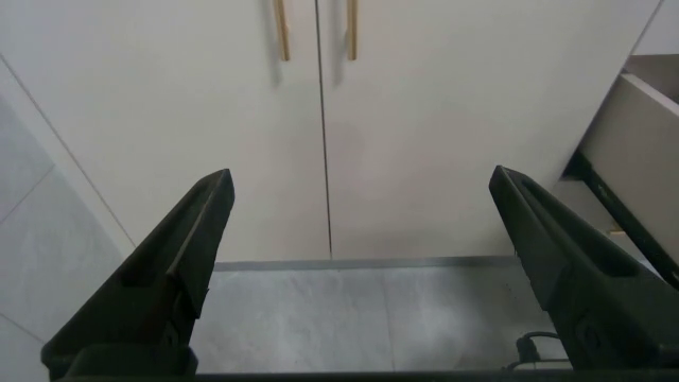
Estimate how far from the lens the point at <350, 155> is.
52.6 centimetres.
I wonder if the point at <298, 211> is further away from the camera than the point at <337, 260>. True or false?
False.
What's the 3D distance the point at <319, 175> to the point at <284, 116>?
11.8 centimetres.
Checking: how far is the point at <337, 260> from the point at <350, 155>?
33.6 centimetres.
